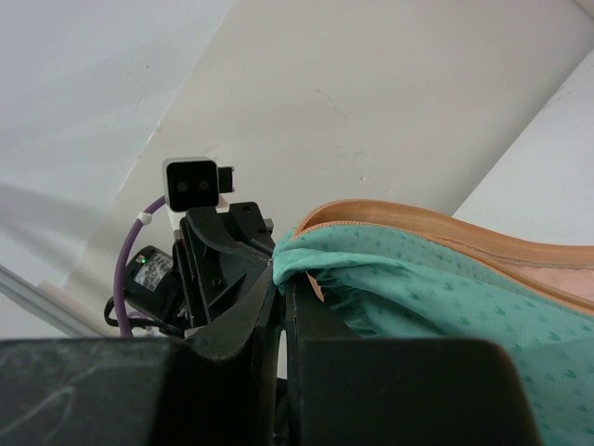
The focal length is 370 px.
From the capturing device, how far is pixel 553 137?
1.858 ft

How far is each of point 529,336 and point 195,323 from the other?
201mm

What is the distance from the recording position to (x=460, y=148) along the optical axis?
69.2 cm

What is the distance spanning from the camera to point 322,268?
12.1 centimetres

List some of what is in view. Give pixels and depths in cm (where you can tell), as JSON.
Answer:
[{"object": "orange zipper", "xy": [445, 223]}, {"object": "teal cloth", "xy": [418, 297], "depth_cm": 12.3}]

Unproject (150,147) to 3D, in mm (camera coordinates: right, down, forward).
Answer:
(-293, -155, 723)

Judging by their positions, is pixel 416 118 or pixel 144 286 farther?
pixel 416 118

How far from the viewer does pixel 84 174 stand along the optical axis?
2.482 ft

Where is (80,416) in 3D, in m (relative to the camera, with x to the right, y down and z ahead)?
(-0.018, 0.016, 0.030)

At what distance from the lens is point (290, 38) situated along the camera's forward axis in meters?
0.66

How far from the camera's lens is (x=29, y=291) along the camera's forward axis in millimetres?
727

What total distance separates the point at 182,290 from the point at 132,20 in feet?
2.01

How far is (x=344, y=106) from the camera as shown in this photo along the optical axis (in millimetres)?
683

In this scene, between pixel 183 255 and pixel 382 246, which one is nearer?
pixel 382 246

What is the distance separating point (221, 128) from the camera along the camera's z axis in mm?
704

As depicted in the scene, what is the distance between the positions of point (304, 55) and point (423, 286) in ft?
2.08

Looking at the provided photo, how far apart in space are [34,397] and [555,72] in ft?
2.77

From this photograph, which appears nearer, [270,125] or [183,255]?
[183,255]
